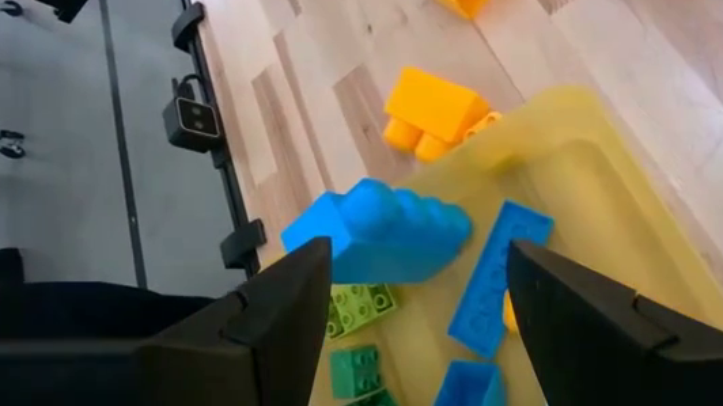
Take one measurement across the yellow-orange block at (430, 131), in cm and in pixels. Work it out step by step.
Actual size: about 5.9 cm
Edges: (417, 159), (455, 83)
Size in pixels = sqrt((455 - 417)^2 + (159 - 83)^2) = 85 px
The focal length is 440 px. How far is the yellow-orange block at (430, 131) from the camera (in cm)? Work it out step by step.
Distance = focal length * actual size / size in pixels = 440 * 5.9 / 85 = 30.5 cm
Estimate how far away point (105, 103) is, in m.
2.468
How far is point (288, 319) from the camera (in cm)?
7.2
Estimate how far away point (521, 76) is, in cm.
31.2
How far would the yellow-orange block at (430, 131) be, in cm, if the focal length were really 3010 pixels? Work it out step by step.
Distance = focal length * actual size / size in pixels = 3010 * 5.9 / 85 = 208.9 cm
